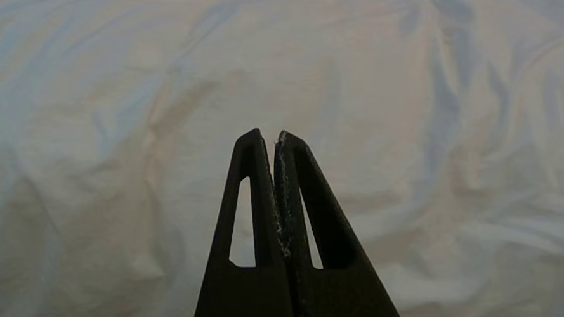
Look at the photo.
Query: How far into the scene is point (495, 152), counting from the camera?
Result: Roughly 43.1 cm.
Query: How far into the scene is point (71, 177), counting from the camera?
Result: Roughly 39.9 cm.
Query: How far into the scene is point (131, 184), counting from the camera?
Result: Roughly 41.5 cm.
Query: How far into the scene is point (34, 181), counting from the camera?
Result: Roughly 39.6 cm.
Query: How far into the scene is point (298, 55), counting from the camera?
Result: Roughly 45.3 cm.
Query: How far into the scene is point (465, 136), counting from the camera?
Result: Roughly 43.0 cm.
